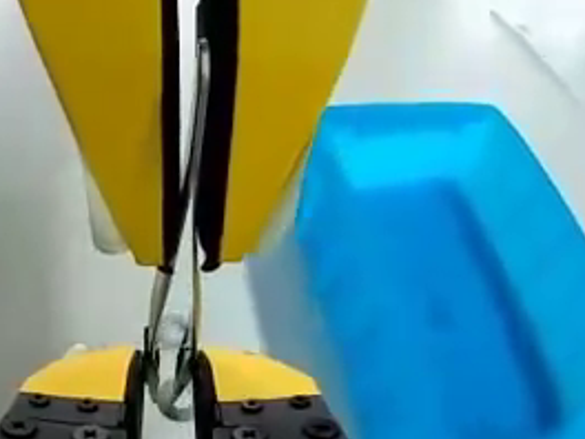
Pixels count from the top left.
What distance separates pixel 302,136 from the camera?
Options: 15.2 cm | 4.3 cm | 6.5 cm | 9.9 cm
6.5 cm
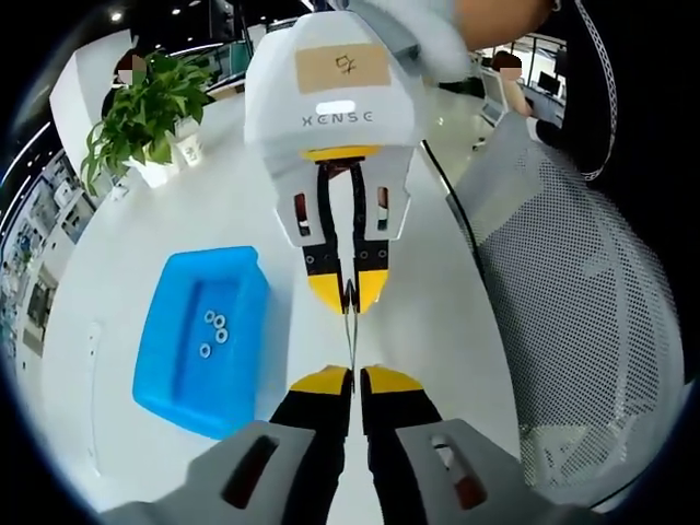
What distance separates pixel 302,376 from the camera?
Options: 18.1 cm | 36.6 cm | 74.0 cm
18.1 cm
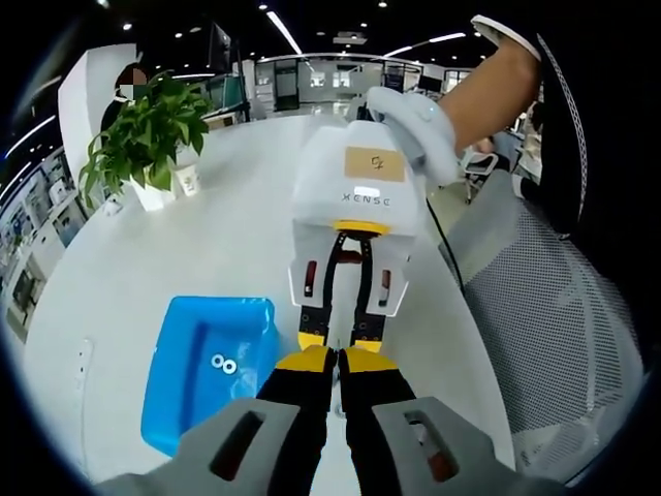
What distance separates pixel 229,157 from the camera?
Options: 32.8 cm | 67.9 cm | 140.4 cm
67.9 cm
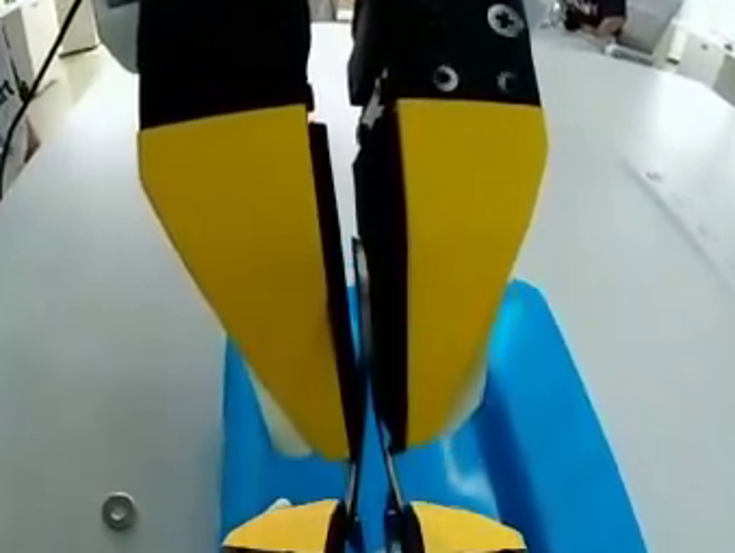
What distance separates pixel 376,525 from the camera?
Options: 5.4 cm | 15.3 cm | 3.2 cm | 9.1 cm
15.3 cm
